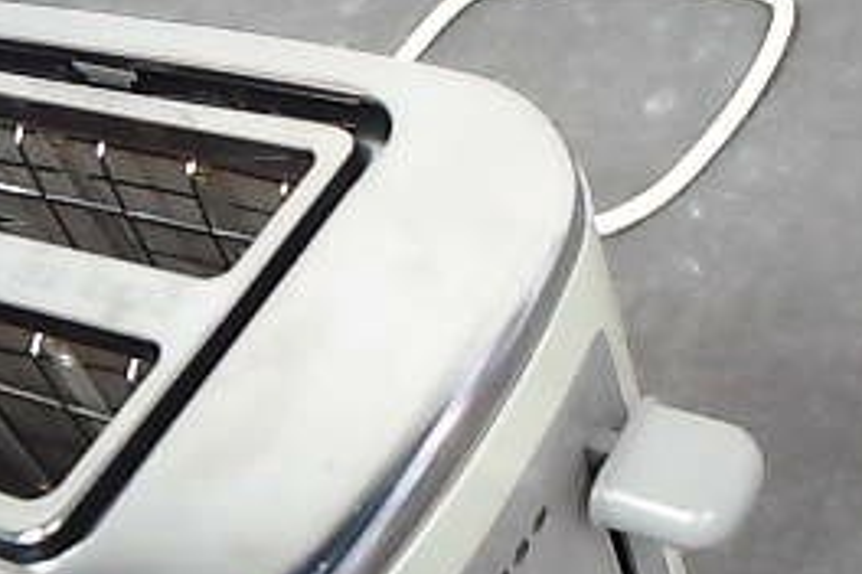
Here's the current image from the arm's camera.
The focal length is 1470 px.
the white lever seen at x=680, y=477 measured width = 3 cm
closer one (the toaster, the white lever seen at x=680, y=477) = the toaster
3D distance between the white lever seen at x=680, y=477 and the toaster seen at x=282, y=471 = 8 cm
